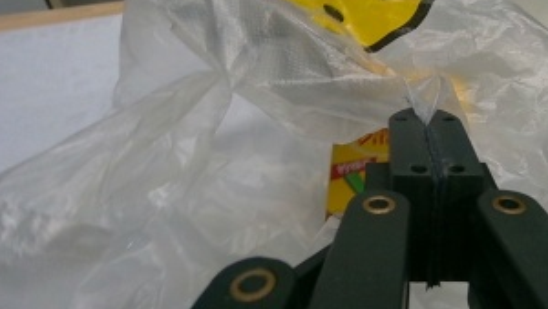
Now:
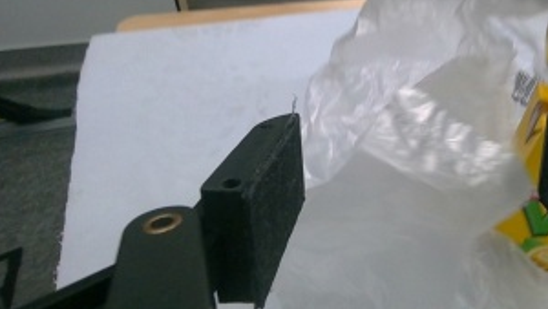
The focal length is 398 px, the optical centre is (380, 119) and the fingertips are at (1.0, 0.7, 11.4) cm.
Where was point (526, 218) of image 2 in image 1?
[353, 186]
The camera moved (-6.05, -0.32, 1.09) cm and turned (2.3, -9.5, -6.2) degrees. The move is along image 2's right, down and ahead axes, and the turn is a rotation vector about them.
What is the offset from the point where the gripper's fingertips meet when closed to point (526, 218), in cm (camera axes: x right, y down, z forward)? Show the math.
Same point in image 1: (353, 186)
Lens distortion: small
Without the rotation = (353, 186) rotated by (-2.3, 9.5, 6.2) degrees = (411, 203)
Parallax in x = 411 - 526 = -115 px
Pixels from centre = 411 - 380 = 31 px
Depth = (focal length * move right - pixels from centre * move ahead) / parallax = (398 * (-6.05) - 31 * 1.09) / (-115) = (-2407.9 - 33.79) / (-115) = -2441.69 / (-115) = 21.2 cm
Right of the camera = (x - centre x) * depth / focal length = (526 - 380) * 21.2 / 398 = 7.8 cm
Down from the camera = (y - centre y) * depth / focal length = (218 - 119) * 21.2 / 398 = 5.3 cm
Offset = (right, down, depth) - fingertips = (7.8, 5.3, 21.2) - (1.0, 0.7, 11.4) = (6.8, 4.6, 9.8) cm
Between the fingers? no
